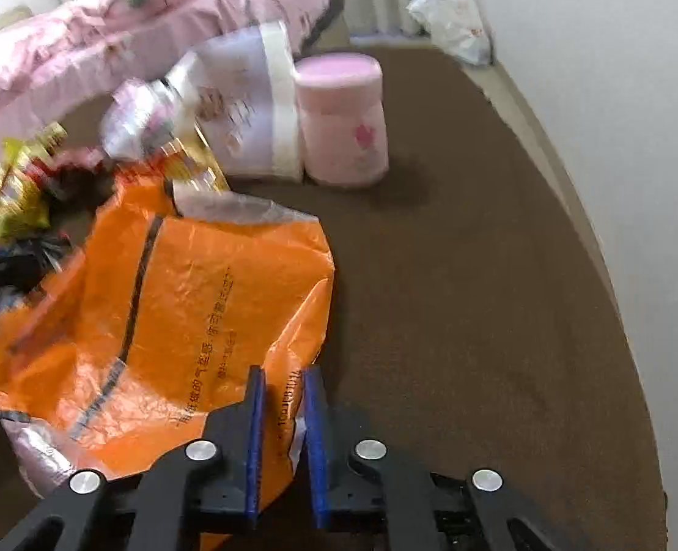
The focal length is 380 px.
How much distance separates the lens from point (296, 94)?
7.46 inches

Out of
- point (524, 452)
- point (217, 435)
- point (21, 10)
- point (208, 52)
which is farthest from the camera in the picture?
point (21, 10)

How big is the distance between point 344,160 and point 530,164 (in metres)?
0.128

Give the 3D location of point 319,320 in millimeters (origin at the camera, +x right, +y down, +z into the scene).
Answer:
(-7, 16, 137)

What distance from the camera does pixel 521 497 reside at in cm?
6.1

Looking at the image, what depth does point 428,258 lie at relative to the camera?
0.173 meters

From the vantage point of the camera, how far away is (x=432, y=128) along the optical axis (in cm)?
26.0

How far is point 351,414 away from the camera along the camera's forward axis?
0.092m

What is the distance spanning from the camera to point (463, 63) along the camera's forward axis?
1483 millimetres

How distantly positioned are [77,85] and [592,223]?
44.76 inches

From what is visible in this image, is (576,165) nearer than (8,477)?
No

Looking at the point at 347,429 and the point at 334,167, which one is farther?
the point at 334,167

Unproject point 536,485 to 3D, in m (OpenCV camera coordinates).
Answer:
(0.070, 0.069, 0.101)

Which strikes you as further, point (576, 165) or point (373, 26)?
point (373, 26)

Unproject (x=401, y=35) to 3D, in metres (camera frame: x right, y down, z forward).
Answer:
(0.422, -1.415, 1.906)

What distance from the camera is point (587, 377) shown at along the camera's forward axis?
0.126m

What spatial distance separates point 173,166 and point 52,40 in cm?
74.7

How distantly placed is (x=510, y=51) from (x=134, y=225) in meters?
1.586

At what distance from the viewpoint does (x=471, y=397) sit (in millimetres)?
126

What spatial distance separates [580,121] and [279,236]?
3.100 feet

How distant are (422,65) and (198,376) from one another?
1.246 feet

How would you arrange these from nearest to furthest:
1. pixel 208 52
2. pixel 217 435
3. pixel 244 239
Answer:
pixel 217 435 < pixel 244 239 < pixel 208 52

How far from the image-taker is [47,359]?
4.71 inches
